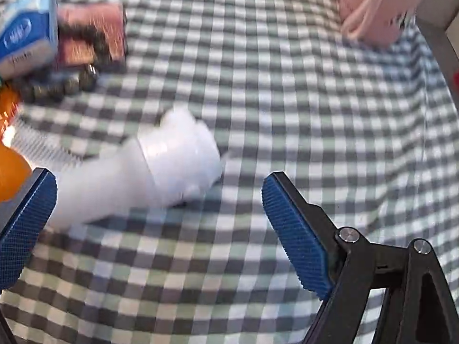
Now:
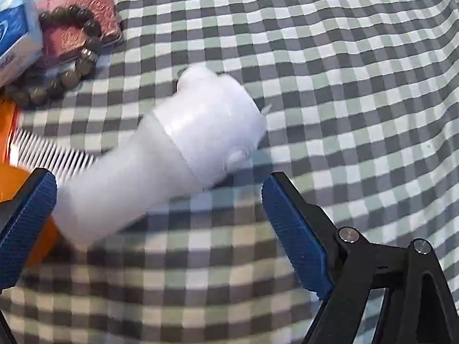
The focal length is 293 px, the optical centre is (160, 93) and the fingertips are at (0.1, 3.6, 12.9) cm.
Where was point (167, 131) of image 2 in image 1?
[145, 155]
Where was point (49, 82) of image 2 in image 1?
[53, 84]
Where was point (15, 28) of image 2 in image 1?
[36, 31]
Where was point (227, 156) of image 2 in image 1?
[185, 186]
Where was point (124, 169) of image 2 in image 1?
[102, 177]
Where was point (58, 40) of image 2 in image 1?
[70, 50]
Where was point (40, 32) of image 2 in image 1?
[57, 41]
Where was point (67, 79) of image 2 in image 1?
[70, 87]
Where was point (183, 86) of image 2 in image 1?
[165, 122]
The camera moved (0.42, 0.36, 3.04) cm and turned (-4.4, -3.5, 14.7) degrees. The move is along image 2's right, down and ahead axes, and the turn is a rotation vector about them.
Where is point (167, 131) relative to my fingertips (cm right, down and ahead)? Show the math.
In image 1: (145, 155)
Lens distortion: small
Without the rotation = (145, 155) rotated by (4.4, 3.5, -14.7) degrees = (176, 132)
Disparity in x = 176 - 167 = 9 px, too small to triangulate
Estimated depth ≈ 10.9 cm
Right of the camera = (x - centre x) × depth / focal length = (167 - 160) × 10.9 / 293 = 0.3 cm
Down from the camera = (y - centre y) × depth / focal length = (131 - 93) × 10.9 / 293 = 1.4 cm
Offset = (right, down, depth) - fingertips = (0.3, 1.4, 10.9) - (0.1, 3.6, 12.9) = (0.2, -2.2, -2.0) cm
Would closing now pinch that exact spot? no
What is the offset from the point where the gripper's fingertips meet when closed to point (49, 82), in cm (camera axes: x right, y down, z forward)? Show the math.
In image 1: (53, 84)
Lens distortion: small
Without the rotation = (53, 84) rotated by (4.4, 3.5, -14.7) degrees = (71, 87)
Disparity in x = 71 - 49 = 22 px
Pixels from centre = 71 - 160 = -89 px
Depth = (focal length × move right - pixels from centre × move ahead) / disparity = (293 × 0.42 - (-89) × 3.04) / 22 = (123.06 - (-270.56)) / 22 = 393.62 / 22 = 17.9 cm
Right of the camera ≈ -7.1 cm
Down from the camera ≈ -0.7 cm
Offset = (right, down, depth) - fingertips = (-7.1, -0.7, 17.9) - (0.1, 3.6, 12.9) = (-7.2, -4.3, 5.0) cm
Would closing now pinch that exact spot? no
